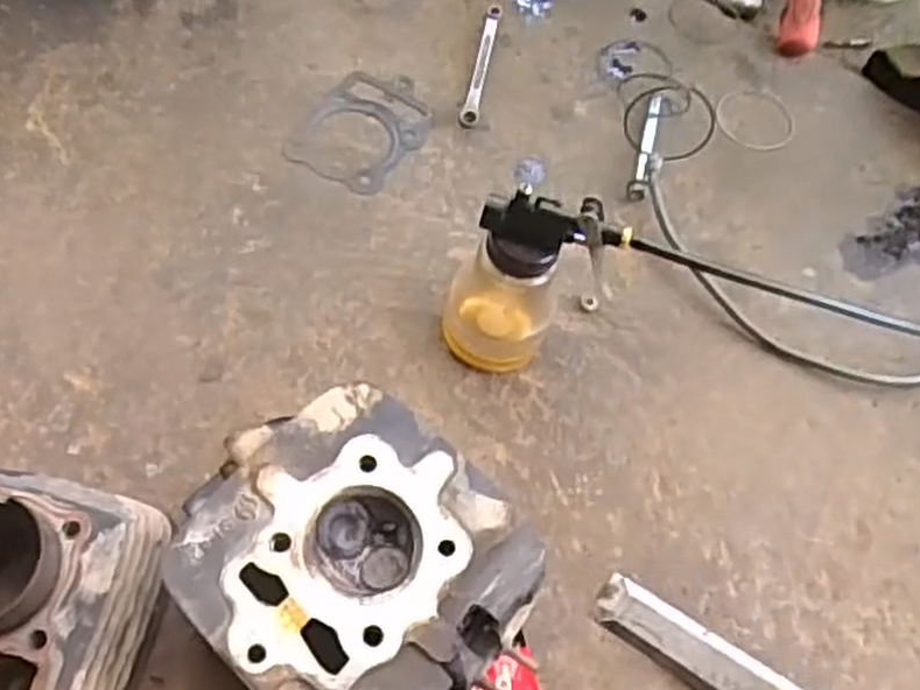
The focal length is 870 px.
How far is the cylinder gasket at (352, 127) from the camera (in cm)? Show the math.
Opposite edges: (404, 79), (316, 174)
Actual span across the view ~ 10.2 cm
Span in pixels = sqrt((404 - 316)**2 + (174 - 79)**2) = 129 px
Depth = focal length * actual span / span in pixels = 870 * 10.2 / 129 = 68.8 cm
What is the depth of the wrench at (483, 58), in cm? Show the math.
Opposite edges: (497, 4), (465, 128)
Actual span across the view ~ 10.5 cm
Span in pixels = sqrt((497 - 465)**2 + (128 - 4)**2) = 128 px
Depth = focal length * actual span / span in pixels = 870 * 10.5 / 128 = 71.4 cm
